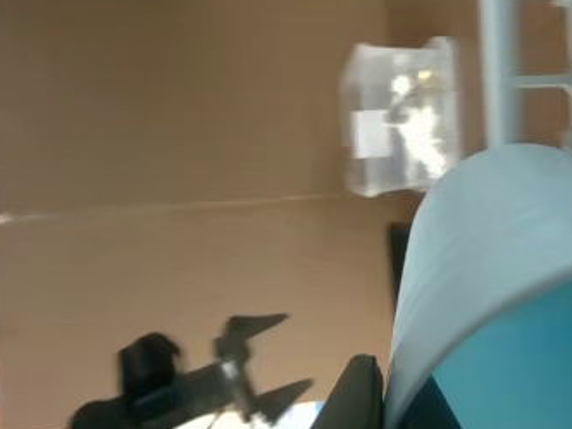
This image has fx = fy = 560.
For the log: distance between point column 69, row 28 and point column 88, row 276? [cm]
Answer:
42.8
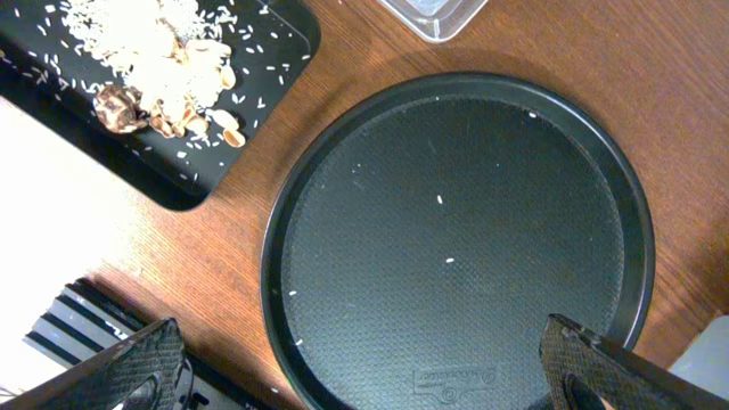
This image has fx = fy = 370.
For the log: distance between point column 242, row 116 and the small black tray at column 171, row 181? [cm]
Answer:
8.2
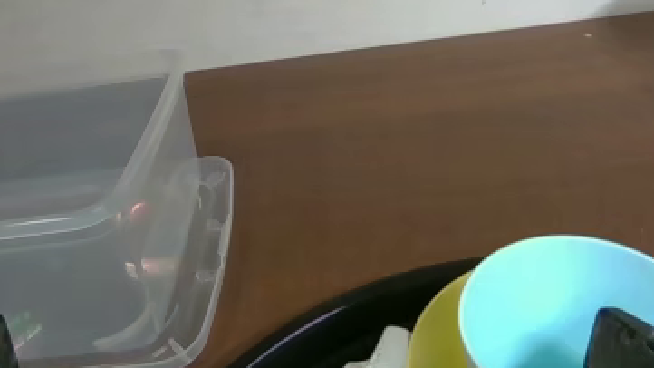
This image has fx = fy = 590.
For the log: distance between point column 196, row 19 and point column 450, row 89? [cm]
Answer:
26.6
